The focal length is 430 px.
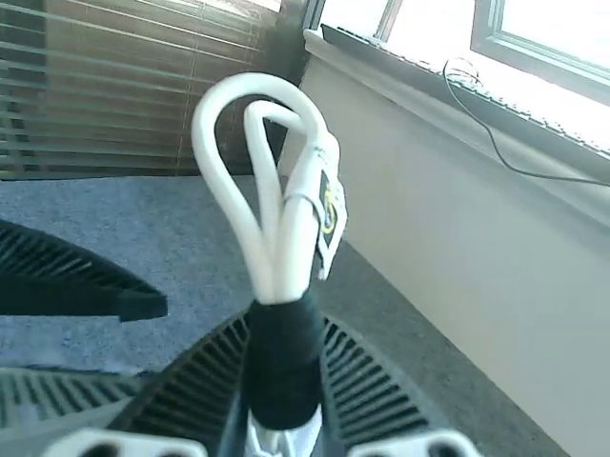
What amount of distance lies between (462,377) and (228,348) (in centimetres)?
49.7

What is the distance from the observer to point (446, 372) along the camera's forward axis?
0.53m

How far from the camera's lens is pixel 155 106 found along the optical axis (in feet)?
2.32

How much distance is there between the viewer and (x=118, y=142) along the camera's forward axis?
0.70m

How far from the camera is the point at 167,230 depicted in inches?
23.38

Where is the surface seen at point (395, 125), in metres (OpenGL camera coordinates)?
(0.113, 0.149, -0.616)

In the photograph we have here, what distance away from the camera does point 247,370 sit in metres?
0.10

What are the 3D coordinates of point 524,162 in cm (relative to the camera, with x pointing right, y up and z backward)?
(21.6, 6.9, -44.8)

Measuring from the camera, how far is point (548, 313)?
0.48 metres

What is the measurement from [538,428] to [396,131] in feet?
1.36

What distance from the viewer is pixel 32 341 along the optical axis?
397 mm

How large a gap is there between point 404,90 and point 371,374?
525mm

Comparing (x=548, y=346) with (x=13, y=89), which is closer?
(x=548, y=346)

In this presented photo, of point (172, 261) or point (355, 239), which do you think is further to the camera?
point (355, 239)

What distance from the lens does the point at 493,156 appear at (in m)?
0.48

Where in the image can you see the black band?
[282, 367]

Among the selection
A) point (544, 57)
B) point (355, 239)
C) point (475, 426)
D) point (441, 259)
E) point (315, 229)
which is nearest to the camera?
point (315, 229)

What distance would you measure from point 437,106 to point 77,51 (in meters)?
0.50
